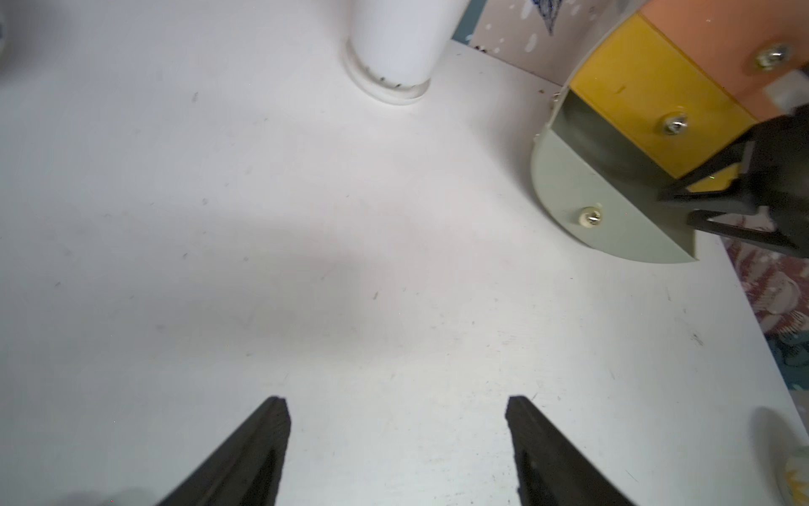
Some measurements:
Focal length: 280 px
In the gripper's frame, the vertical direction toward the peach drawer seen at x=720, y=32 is up.
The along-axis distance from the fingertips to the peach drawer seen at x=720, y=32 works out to 0.252 m.
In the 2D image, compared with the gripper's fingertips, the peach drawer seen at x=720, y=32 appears higher.
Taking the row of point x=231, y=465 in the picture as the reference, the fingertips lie above it.
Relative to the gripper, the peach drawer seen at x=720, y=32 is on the right.
